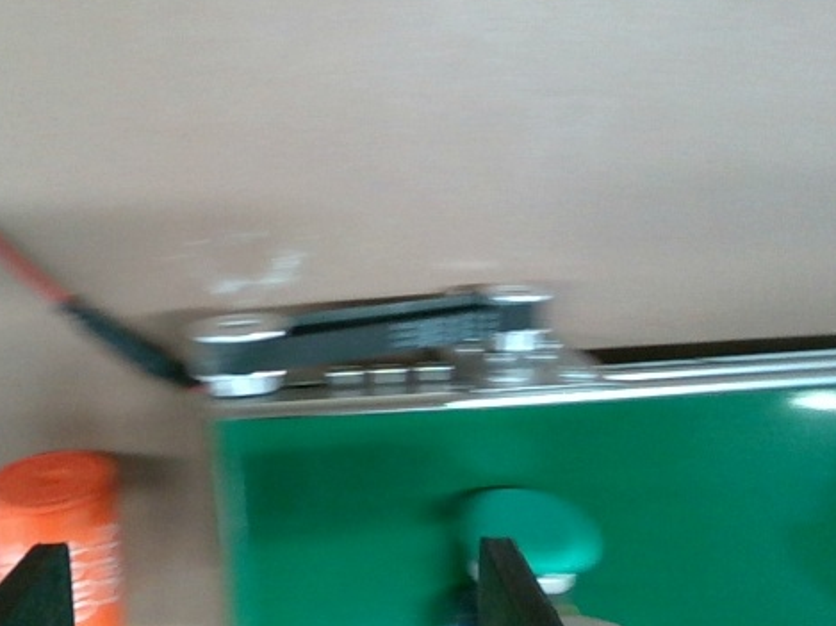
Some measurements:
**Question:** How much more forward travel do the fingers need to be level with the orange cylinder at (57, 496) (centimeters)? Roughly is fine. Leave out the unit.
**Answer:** 9

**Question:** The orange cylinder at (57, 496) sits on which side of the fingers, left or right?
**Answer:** left

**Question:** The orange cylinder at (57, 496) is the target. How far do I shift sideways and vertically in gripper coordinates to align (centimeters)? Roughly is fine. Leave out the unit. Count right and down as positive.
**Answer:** [-9, 2]

